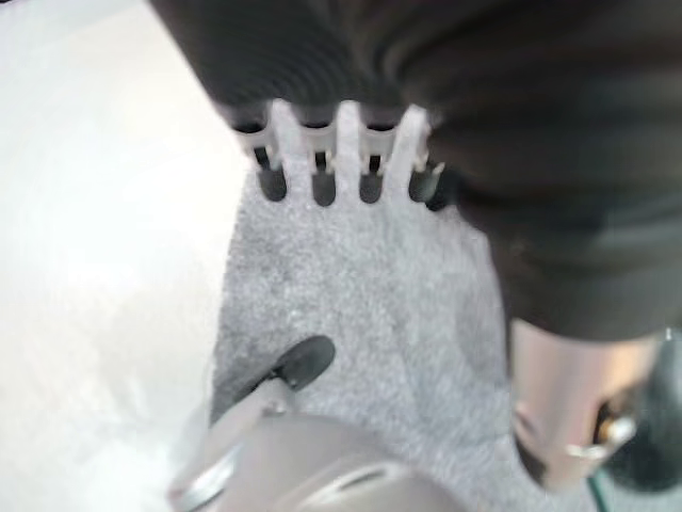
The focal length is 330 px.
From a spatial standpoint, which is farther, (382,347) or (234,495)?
(382,347)

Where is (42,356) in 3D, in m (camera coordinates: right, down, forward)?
(-0.539, 0.142, 0.581)

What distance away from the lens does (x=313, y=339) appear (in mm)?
623

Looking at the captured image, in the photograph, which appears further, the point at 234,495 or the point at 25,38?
the point at 25,38

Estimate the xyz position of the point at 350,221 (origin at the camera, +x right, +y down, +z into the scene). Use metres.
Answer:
(0.004, -0.116, 0.697)

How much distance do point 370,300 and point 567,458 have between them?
0.589 meters

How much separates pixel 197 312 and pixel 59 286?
0.255 meters

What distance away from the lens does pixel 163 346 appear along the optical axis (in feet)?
1.988

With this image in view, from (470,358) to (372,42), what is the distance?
0.685 metres

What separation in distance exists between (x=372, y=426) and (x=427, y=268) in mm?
329

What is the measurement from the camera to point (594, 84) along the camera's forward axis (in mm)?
34

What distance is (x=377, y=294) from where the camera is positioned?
2.187 ft

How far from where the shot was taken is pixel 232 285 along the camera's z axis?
641mm

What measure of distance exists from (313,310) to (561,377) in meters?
0.596

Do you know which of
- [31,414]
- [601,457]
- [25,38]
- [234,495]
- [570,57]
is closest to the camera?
[570,57]

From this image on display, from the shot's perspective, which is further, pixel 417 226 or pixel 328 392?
pixel 417 226

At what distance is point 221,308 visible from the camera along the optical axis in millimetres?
630

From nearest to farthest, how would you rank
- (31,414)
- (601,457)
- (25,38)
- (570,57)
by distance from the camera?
(570,57)
(601,457)
(31,414)
(25,38)

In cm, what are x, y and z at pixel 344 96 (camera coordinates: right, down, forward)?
(-0.1, -3.9, 7.1)

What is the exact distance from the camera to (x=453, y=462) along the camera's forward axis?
608 mm

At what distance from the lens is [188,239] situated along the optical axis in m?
0.657

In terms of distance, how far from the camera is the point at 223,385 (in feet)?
1.962

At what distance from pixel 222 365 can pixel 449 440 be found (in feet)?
1.439
